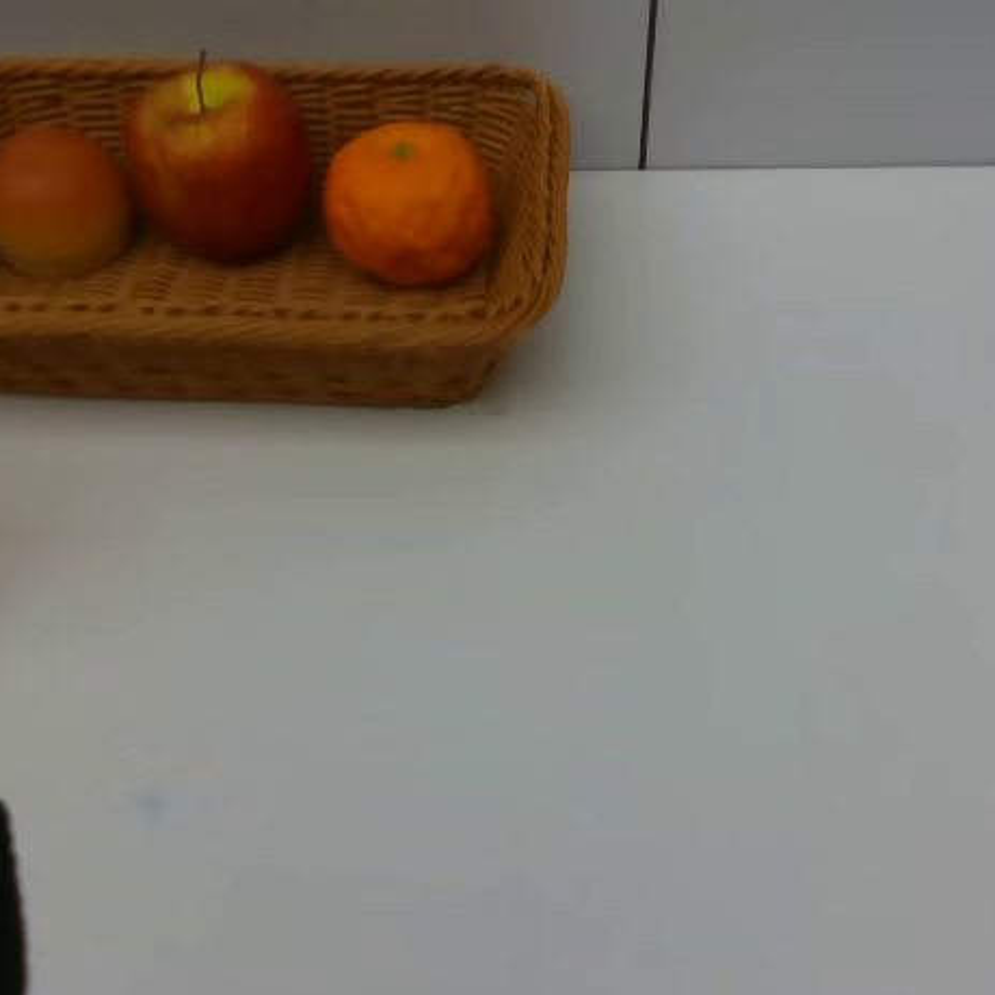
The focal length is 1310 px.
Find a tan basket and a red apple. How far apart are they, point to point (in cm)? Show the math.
Tan basket: at (290, 325), depth: about 50.3 cm
Red apple: at (219, 150), depth: about 56.9 cm
Gap in the image plane: about 9.4 cm
Depth gap = 56.9 - 50.3 = 6.6 cm
Total distance = sqrt(gap in the image plane^2 + depth gap^2) = sqrt(9.4^2 + 6.6^2) = 11.5 cm
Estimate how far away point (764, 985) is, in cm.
39.7
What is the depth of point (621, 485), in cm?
53.5
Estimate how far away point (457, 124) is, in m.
0.642
